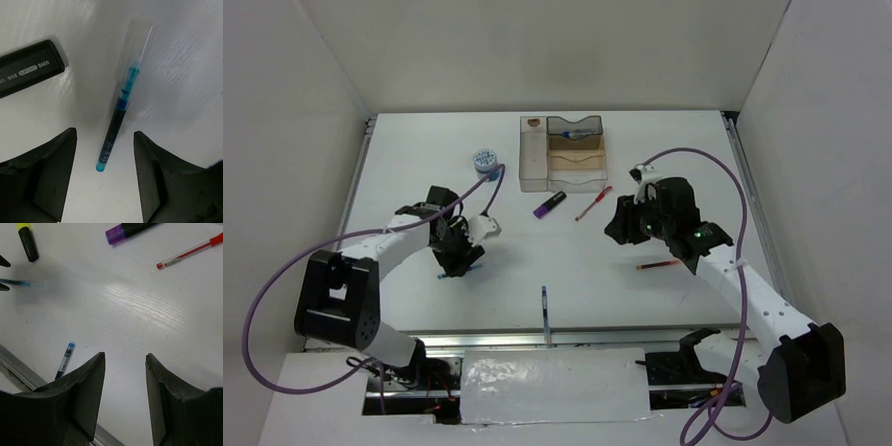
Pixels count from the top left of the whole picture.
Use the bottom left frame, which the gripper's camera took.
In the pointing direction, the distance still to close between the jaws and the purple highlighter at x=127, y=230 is 244 mm.
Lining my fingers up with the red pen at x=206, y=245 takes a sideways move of 117 mm right.
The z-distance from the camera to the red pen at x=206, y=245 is 270 mm.
